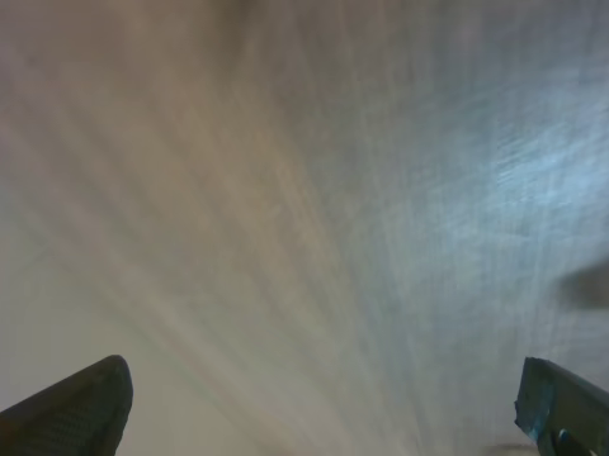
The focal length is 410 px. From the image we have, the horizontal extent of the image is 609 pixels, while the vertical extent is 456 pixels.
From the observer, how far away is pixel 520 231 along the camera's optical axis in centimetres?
8.8

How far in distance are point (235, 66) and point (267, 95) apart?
0.41 inches

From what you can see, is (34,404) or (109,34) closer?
(34,404)

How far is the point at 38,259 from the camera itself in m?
0.437

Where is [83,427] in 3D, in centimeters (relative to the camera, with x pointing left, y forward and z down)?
(4.1, 7.9, 3.7)

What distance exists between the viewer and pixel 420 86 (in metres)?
0.077

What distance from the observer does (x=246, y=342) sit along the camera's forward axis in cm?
29.7

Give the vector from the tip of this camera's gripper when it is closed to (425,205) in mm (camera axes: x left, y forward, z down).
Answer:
(-24, 4, -40)

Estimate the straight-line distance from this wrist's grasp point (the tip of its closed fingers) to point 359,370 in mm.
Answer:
121

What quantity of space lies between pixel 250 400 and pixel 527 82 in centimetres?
48.7

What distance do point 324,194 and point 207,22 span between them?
53 millimetres

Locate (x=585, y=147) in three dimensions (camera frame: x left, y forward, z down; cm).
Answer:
(-4.8, 6.7, -1.4)

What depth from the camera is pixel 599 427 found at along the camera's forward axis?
0.217 ft

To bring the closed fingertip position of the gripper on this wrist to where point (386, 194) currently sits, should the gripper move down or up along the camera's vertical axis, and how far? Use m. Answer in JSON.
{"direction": "up", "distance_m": 0.043}

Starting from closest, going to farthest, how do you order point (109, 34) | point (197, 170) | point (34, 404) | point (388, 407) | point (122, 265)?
point (34, 404) < point (109, 34) < point (197, 170) < point (388, 407) < point (122, 265)

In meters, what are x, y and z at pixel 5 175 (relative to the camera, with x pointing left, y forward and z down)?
(0.241, 0.346, -0.043)

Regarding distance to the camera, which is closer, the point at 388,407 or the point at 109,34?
the point at 109,34

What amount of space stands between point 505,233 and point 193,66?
3.55 inches

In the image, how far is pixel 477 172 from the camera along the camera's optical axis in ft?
0.274

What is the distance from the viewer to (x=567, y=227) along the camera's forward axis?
80 mm

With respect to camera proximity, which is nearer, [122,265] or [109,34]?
[109,34]

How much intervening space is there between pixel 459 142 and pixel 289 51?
0.041 meters

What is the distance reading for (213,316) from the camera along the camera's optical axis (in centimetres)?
29.4

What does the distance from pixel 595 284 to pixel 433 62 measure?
0.197ft

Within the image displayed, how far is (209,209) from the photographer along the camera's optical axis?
17.2 centimetres

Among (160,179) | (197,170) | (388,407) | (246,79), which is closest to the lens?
(246,79)

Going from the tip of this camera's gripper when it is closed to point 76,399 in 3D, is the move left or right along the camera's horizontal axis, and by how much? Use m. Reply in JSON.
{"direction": "left", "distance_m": 0.047}
